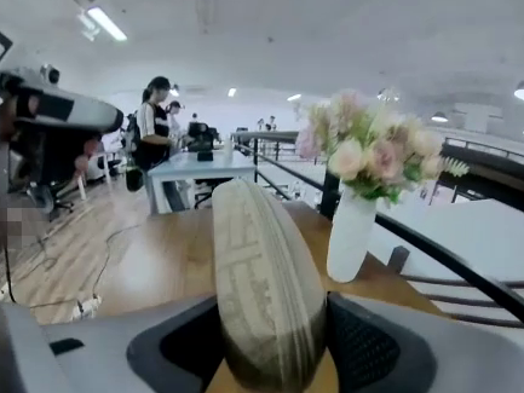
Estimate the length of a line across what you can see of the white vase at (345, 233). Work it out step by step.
Real size ~ 6.9 cm
Endpoints: (331, 230), (369, 239)
Size in the image = sqrt((369 - 331)**2 + (239 - 230)**2) = 39 px
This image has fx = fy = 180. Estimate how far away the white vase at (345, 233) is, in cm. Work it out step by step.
Depth = focal length * real size / size in the image = 180 * 6.9 / 39 = 31.8 cm
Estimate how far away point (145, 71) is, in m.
2.89
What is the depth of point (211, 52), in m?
3.00
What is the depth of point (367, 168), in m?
0.20
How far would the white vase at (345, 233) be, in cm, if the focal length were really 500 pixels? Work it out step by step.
Depth = focal length * real size / size in the image = 500 * 6.9 / 39 = 88.5 cm
